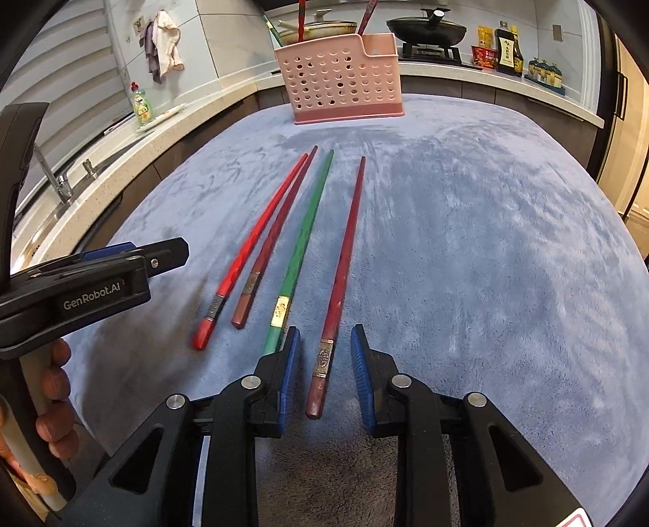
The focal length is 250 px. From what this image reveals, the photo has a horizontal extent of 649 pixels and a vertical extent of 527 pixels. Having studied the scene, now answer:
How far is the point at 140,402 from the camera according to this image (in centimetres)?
11.7

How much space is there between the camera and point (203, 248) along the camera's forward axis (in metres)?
0.200

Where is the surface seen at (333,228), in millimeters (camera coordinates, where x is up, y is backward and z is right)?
(32, -182, 5)

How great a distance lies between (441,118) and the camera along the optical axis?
0.306 m

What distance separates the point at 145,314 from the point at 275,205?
146 mm

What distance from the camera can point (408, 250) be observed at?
156 millimetres

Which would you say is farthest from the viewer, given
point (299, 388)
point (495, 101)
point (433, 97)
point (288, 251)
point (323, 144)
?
point (495, 101)

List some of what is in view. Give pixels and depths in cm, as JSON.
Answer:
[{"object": "blue-grey cloth", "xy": [486, 243], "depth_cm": 14.6}, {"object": "pink basket", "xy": [344, 84], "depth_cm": 30.0}]

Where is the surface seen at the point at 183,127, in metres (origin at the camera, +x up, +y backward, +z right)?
(0.323, -0.427, -0.318)

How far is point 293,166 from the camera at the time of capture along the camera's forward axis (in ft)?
0.856

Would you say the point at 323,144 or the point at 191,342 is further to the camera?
the point at 323,144

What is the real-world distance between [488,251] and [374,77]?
1.024 feet

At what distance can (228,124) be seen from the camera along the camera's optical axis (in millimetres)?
586

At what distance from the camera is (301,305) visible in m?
0.145

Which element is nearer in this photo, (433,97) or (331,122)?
(331,122)

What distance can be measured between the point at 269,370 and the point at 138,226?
308mm

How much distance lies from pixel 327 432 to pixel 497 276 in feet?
0.425

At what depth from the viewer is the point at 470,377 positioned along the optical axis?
9.9 centimetres
